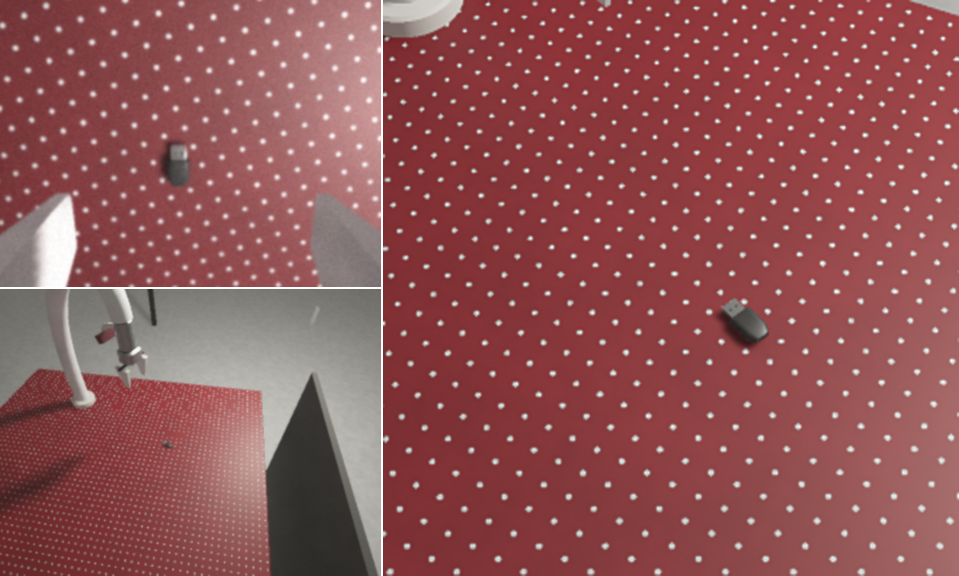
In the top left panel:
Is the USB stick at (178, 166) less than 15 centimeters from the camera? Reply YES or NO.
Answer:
NO
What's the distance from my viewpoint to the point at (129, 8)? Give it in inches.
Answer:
13.1 inches
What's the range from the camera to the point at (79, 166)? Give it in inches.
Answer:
15.1 inches
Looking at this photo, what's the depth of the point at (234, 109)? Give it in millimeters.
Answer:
364 millimeters
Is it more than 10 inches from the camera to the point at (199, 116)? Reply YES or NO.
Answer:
YES
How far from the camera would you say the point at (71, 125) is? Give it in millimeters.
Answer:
368 millimeters
